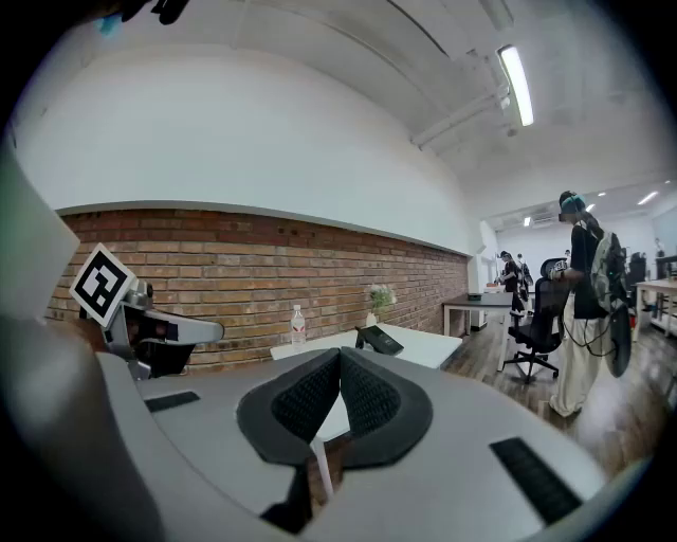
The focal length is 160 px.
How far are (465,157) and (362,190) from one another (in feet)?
8.853

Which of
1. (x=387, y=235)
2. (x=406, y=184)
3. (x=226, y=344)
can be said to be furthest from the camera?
(x=406, y=184)

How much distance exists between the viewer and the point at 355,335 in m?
0.955

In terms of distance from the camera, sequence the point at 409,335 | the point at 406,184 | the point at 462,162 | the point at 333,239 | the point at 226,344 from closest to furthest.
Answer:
the point at 226,344 → the point at 409,335 → the point at 333,239 → the point at 406,184 → the point at 462,162

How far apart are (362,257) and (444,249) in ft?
4.381

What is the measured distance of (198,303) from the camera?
1.970 feet

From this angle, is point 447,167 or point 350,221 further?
point 447,167

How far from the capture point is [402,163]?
138.9 cm

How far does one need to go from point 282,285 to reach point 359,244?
61.2 centimetres

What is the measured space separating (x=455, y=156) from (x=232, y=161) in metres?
3.255

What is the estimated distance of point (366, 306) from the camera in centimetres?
113.1

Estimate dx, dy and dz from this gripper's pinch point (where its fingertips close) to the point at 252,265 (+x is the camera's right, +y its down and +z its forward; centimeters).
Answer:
(-44.2, -7.8, 65.2)

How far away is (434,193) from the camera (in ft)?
5.587

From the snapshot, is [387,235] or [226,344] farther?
[387,235]

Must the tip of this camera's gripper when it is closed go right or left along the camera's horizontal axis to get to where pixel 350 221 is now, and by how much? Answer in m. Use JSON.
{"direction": "right", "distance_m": 0.072}

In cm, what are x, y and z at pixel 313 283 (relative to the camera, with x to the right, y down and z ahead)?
(-15.5, 7.8, 93.2)

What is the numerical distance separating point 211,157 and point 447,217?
2.439 meters

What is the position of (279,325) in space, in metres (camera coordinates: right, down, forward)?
(-0.323, 0.298, 0.802)

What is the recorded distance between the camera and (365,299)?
113.4 cm

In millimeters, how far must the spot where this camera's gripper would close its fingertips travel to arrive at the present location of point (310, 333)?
861

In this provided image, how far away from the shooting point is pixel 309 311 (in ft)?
2.950

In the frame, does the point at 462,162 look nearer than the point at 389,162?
No

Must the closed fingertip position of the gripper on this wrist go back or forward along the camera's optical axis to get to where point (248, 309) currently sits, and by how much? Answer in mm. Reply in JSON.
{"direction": "forward", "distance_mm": 619}

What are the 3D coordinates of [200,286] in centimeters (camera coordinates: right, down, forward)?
(-66.1, 7.8, 61.4)

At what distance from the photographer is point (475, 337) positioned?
216.1 cm

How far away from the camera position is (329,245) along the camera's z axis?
101.6 centimetres

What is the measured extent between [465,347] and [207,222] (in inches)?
124.72
